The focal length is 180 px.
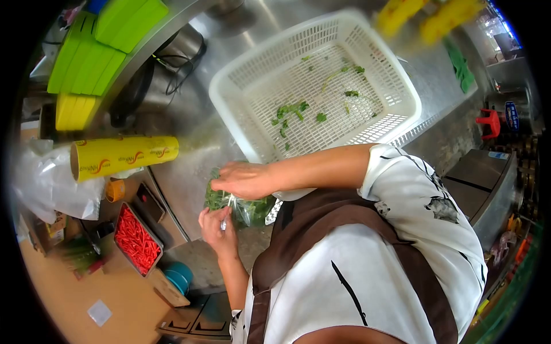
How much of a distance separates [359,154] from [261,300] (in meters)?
0.27

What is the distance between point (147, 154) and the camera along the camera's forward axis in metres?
0.37

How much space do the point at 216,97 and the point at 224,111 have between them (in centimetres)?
4.4

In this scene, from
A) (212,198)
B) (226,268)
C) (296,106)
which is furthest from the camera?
(296,106)

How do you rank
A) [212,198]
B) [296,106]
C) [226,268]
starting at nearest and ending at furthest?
[226,268] < [212,198] < [296,106]

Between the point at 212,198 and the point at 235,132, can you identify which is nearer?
the point at 235,132

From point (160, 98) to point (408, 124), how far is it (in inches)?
27.73

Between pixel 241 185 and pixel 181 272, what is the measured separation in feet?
5.58

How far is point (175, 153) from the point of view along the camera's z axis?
512mm

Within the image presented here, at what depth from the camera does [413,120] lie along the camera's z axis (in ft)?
1.08

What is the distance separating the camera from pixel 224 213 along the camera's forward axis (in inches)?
13.98

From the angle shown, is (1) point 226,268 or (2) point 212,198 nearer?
(1) point 226,268

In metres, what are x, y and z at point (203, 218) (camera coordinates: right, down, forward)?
(-0.164, 0.099, 0.350)

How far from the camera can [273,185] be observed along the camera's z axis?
0.31 metres

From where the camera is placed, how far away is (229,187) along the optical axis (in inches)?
12.59

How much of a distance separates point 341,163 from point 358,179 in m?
0.04

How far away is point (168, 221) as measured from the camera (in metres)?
0.55

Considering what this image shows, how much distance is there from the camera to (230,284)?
1.123 ft

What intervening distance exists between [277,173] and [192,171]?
0.36 metres

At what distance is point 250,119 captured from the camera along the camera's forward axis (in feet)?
1.56

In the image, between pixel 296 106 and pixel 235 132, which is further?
pixel 296 106

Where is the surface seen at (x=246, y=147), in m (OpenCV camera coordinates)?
(-0.070, -0.055, 0.374)

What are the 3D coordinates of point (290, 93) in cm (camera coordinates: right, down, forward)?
(3.3, -22.6, 46.4)
